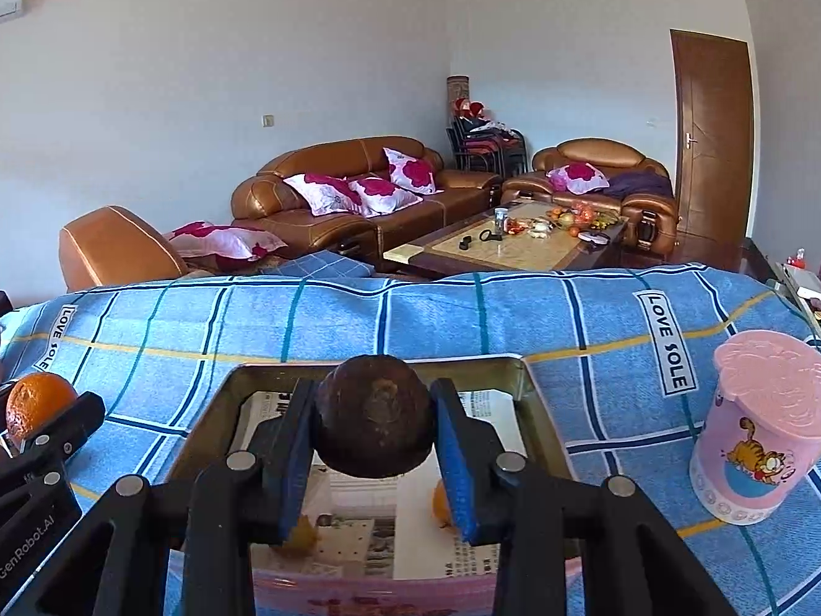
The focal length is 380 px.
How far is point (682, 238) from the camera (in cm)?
272.2
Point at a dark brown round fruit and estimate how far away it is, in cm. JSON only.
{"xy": [372, 421], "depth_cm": 9.7}
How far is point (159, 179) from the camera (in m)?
2.036
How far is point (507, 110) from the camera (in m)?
3.649
